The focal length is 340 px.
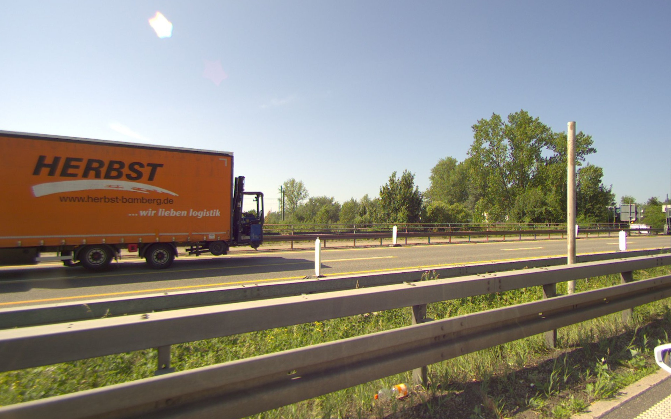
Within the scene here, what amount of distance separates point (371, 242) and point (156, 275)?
13.2m

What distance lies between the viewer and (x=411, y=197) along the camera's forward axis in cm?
3261

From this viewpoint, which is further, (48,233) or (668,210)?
(668,210)

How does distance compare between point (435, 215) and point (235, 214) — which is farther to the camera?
point (435, 215)

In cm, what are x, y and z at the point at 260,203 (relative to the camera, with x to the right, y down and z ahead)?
(-320, -36, 1429)

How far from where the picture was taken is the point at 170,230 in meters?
12.0

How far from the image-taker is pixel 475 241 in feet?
77.4

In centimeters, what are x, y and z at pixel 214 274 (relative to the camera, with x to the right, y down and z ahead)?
(-381, 185, 1062)

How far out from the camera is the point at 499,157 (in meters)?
52.9

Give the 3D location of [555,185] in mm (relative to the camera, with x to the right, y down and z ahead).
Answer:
(29762, -3522, 47153)

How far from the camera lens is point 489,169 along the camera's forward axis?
5343 cm

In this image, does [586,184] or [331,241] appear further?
[586,184]

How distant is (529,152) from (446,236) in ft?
103

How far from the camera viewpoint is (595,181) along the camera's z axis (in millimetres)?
45787

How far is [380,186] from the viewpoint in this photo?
109ft

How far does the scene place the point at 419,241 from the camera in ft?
74.7

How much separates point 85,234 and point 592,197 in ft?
177

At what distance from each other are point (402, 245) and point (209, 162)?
11.8 metres

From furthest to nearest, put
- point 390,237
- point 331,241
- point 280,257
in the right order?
point 390,237
point 331,241
point 280,257

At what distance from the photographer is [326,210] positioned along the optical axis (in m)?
73.8

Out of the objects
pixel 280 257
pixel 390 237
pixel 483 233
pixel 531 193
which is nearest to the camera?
pixel 280 257

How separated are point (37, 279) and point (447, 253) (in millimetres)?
15424

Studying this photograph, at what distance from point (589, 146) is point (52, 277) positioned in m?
57.3
